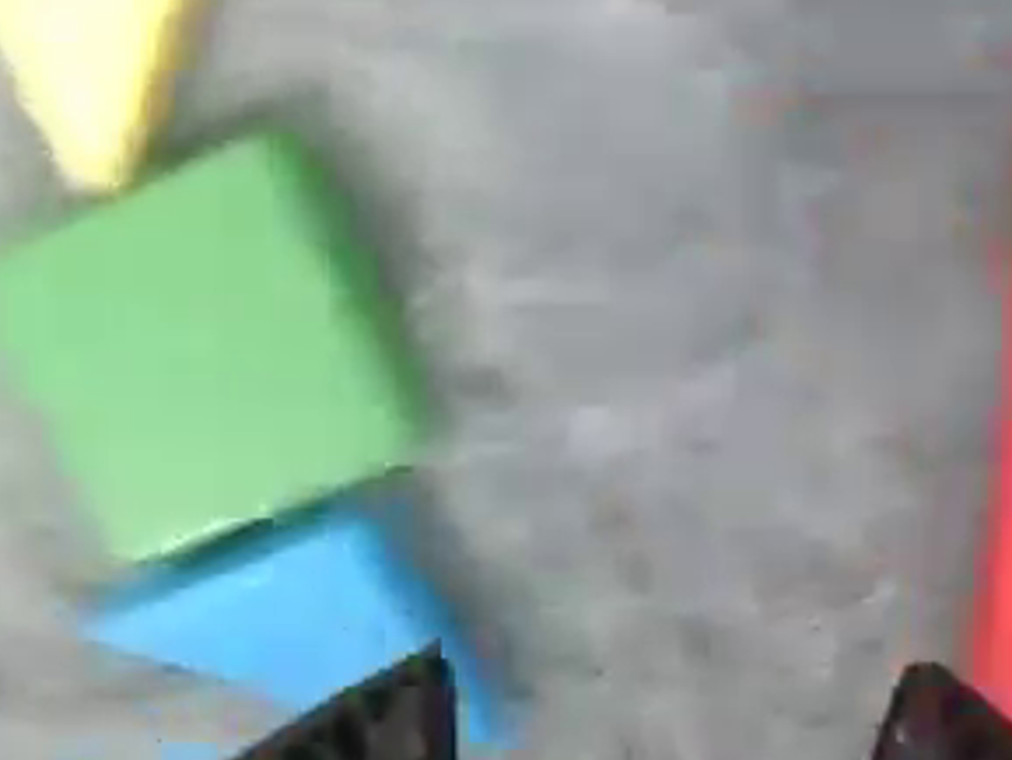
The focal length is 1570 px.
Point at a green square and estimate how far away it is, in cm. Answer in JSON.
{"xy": [197, 341], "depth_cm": 16.3}
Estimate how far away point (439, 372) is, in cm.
17.4
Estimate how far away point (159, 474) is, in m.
0.168
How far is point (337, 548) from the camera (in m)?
0.170
